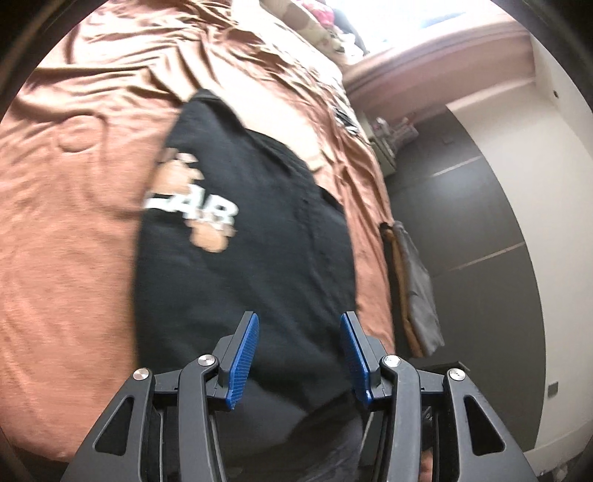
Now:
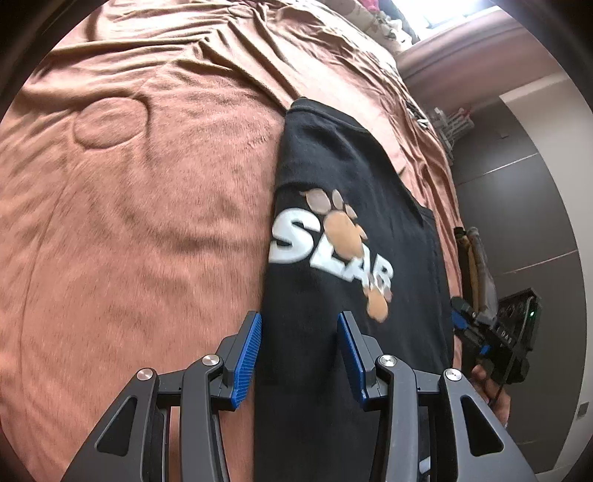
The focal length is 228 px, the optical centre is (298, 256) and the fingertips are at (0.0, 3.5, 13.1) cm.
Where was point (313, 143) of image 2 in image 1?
[225, 147]
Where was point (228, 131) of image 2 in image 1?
[157, 142]
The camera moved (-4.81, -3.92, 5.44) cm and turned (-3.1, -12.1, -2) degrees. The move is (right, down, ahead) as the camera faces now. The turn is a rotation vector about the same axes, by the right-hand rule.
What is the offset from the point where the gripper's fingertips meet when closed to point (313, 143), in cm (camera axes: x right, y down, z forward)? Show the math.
In image 1: (225, 147)
Lens distortion: too large to triangulate
Estimated depth ≈ 16.4 cm
Right of the camera ≈ 1.2 cm
Down from the camera ≈ -9.0 cm
Offset = (right, down, depth) − fingertips = (1.2, -9.0, 16.4) − (0.0, 3.5, 13.1) = (1.2, -12.5, 3.3) cm
Between the fingers? no
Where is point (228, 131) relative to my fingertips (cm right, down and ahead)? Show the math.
In image 1: (157, 142)
Lens distortion: too large to triangulate
Estimated depth ≈ 14.5 cm
Right of the camera ≈ -5.2 cm
Down from the camera ≈ -9.3 cm
Offset = (right, down, depth) − fingertips = (-5.2, -9.3, 14.5) − (0.0, 3.5, 13.1) = (-5.2, -12.8, 1.4) cm
Between the fingers? no
